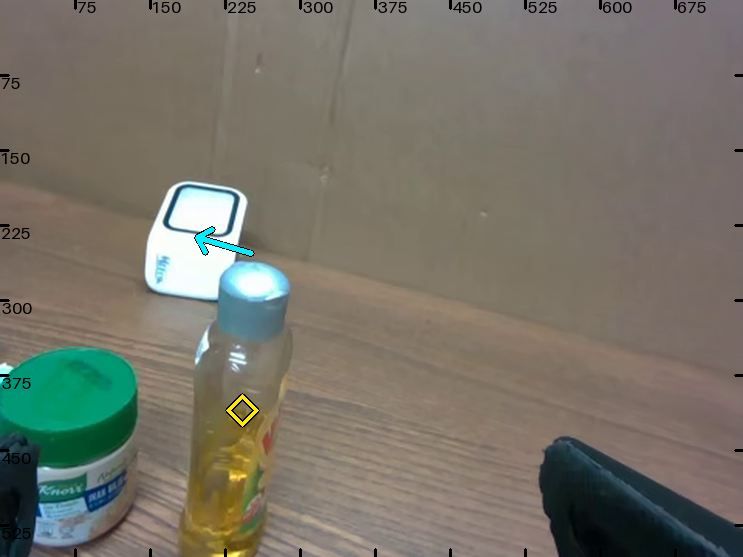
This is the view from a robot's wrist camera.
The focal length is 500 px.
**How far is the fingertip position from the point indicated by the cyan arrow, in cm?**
The gap is 43 centimeters.

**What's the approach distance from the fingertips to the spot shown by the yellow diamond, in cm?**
I'd say 11 centimeters.

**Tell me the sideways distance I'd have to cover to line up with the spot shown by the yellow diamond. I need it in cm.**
Should be 3 centimeters left.

